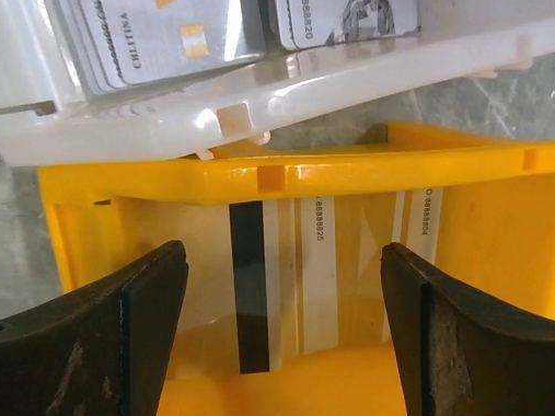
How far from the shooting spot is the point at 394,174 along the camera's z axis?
0.116m

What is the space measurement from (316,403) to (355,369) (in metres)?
0.027

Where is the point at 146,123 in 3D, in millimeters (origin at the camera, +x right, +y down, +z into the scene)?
(-28, -18, 92)

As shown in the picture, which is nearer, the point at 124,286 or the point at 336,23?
the point at 124,286

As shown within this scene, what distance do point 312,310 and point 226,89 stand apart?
0.116 metres

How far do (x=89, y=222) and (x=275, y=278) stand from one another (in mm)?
79

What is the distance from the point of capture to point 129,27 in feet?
0.477

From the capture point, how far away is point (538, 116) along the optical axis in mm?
237

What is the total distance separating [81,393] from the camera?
79 mm

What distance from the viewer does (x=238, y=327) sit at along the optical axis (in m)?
0.182

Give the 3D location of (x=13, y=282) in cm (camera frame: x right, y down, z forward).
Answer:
(-9.8, 2.8, 16.4)

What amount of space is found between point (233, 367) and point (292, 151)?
96 mm

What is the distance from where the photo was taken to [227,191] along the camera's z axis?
4.00 inches

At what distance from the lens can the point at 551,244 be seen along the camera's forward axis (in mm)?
155

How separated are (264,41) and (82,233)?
9.4 cm

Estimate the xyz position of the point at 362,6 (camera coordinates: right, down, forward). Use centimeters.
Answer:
(3.1, -7.4, 15.3)

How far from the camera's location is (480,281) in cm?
18.7

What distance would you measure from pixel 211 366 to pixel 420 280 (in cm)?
11.4

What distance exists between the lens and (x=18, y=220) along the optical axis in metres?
0.159

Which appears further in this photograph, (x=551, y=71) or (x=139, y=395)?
(x=551, y=71)

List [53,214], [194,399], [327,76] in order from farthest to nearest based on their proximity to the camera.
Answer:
[194,399] → [53,214] → [327,76]

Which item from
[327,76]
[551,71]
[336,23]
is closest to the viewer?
[327,76]

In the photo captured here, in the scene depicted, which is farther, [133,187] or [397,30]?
[397,30]
